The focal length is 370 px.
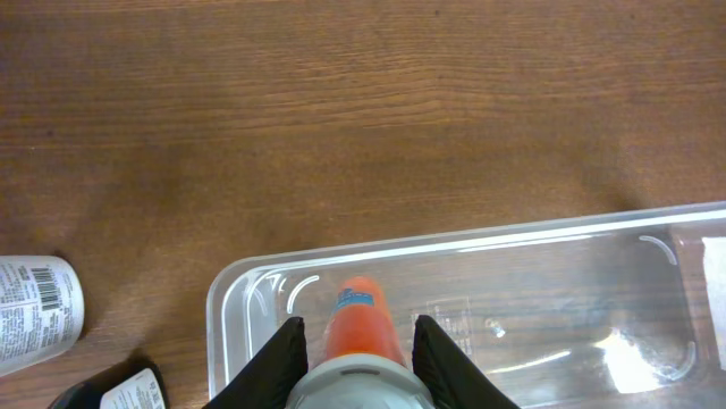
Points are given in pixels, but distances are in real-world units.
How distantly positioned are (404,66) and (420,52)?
1.7 centimetres

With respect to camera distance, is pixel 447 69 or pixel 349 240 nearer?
pixel 349 240

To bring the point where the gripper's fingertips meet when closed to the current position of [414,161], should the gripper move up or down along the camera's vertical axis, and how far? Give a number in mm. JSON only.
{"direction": "up", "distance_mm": 65}

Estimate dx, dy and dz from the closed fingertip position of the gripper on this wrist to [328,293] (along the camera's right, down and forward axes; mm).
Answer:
(-23, 27, 158)

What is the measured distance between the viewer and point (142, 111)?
0.265 metres

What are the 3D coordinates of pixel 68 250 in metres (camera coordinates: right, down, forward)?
(-0.202, 0.031, 0.249)

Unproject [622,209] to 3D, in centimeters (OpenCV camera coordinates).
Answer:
(19.4, 0.3, 27.4)

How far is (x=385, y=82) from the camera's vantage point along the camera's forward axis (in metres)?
0.277

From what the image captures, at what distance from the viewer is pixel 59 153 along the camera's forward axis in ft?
0.845

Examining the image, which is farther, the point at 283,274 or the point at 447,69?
the point at 447,69

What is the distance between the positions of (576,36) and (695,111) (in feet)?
0.362

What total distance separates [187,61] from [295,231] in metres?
0.150

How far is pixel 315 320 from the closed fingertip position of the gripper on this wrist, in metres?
0.164

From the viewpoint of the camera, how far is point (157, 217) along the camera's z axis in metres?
0.255

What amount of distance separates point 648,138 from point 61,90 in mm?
441

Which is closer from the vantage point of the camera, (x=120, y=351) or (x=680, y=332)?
(x=120, y=351)

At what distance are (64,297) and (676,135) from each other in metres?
0.447

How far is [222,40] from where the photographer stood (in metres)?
0.276

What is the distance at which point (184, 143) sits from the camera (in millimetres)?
263

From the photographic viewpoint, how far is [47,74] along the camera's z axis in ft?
0.870

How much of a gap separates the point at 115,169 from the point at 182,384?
15.5 centimetres

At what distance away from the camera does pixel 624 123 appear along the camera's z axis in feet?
0.930

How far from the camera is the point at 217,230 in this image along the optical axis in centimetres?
25.6

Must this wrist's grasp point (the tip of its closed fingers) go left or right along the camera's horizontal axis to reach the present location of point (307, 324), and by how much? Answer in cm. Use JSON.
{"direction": "left", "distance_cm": 3.7}

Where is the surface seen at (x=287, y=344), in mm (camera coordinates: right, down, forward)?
(-16, 29, 77)
